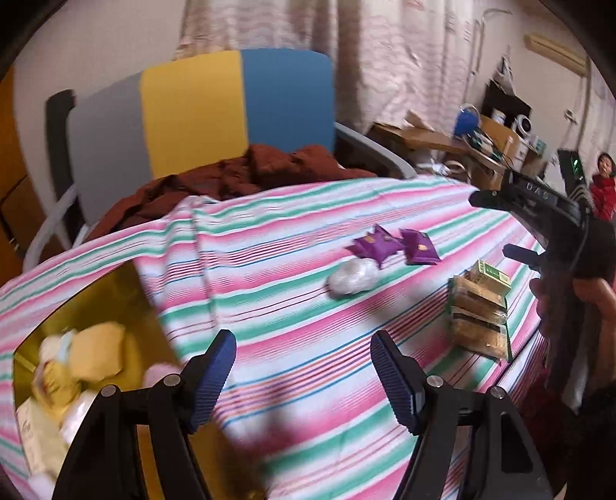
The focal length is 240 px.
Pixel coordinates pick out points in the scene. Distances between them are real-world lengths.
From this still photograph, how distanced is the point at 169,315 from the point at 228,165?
60.4 cm

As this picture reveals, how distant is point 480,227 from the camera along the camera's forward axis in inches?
16.38

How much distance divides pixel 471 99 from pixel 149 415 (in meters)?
2.292

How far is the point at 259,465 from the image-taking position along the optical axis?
14.4 centimetres

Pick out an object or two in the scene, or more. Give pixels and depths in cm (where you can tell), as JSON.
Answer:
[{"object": "gold tray", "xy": [96, 300]}, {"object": "white wad", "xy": [352, 277], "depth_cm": 26.6}]

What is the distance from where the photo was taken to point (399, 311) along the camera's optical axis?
26.7cm

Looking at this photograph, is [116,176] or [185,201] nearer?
[185,201]

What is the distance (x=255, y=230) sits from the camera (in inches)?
13.74

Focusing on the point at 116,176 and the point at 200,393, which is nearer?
the point at 200,393

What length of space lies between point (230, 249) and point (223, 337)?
0.760ft

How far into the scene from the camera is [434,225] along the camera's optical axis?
40.0 cm

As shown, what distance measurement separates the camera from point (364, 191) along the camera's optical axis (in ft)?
1.457

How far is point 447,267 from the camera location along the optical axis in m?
0.325

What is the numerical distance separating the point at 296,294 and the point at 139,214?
19.88 inches

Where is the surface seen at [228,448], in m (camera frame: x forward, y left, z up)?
(0.151, 0.064, -0.154)

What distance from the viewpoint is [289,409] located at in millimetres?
184

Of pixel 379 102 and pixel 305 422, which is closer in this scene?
pixel 305 422

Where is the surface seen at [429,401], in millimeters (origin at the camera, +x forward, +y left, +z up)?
(65, -44, -47)
